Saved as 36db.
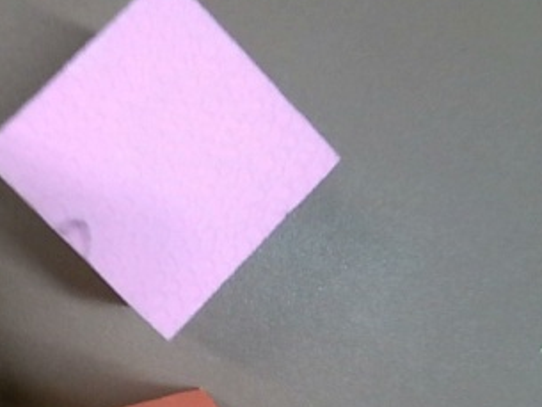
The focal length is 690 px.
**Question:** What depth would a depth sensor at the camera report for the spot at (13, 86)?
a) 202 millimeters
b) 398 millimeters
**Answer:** a) 202 millimeters

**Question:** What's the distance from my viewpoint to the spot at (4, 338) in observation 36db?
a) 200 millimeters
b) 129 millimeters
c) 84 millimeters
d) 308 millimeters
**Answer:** a) 200 millimeters

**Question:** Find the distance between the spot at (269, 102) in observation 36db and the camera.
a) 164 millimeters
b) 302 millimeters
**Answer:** a) 164 millimeters

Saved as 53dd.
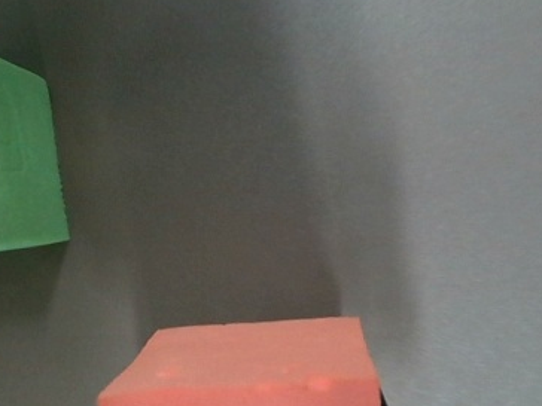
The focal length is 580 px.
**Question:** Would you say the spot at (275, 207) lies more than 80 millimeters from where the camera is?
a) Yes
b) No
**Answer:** a) Yes

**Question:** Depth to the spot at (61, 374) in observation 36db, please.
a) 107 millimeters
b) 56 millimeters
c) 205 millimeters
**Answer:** c) 205 millimeters

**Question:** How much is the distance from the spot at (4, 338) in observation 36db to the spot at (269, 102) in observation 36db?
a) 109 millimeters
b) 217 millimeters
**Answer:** a) 109 millimeters

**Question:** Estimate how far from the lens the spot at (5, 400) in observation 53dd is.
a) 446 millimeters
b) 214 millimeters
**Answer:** b) 214 millimeters

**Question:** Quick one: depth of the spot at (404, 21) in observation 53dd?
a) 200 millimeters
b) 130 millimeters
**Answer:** a) 200 millimeters

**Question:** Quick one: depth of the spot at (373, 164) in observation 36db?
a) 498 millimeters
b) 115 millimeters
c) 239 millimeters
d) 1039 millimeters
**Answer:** c) 239 millimeters

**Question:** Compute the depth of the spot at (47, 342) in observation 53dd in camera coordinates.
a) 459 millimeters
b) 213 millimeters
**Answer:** b) 213 millimeters

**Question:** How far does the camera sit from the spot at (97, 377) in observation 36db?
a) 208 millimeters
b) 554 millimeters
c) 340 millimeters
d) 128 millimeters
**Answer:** a) 208 millimeters

